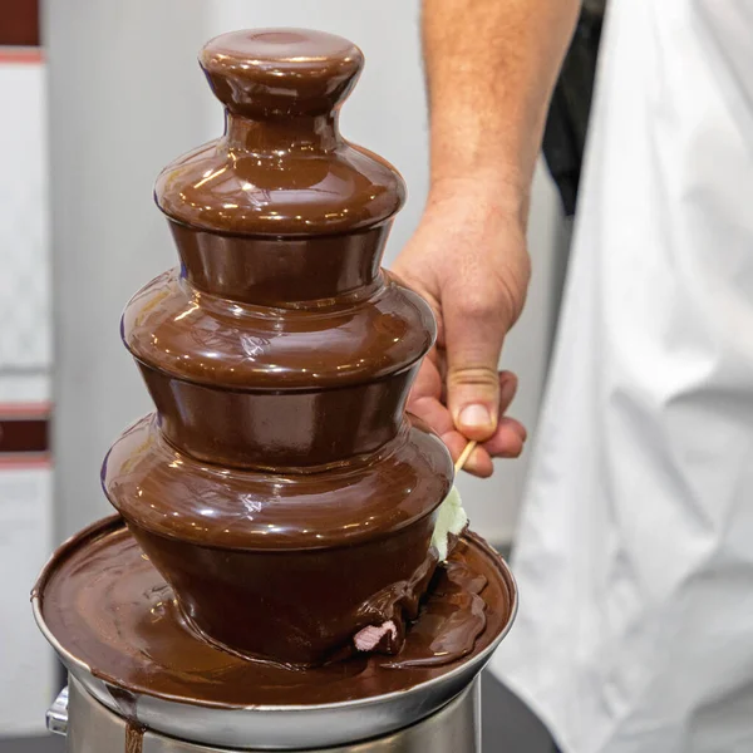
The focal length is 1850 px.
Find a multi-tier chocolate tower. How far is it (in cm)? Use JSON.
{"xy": [275, 457], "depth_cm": 100.4}
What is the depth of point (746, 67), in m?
1.500
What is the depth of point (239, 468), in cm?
100.8
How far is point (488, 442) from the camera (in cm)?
137.7
